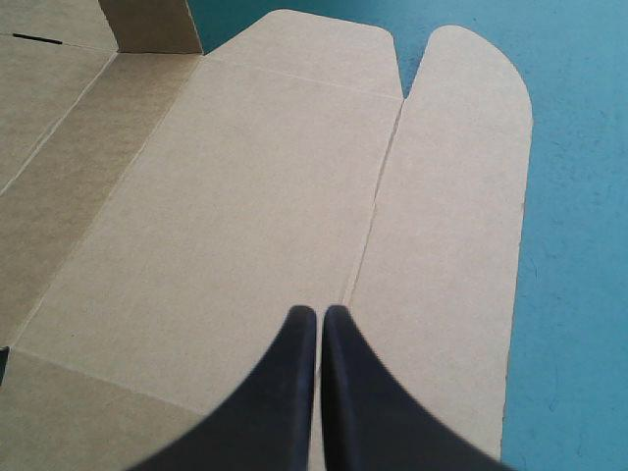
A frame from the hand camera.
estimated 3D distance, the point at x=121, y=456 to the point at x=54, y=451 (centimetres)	3.7
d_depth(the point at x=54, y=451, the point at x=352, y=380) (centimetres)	17.6
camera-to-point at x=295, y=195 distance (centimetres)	35.3
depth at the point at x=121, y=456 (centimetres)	25.8
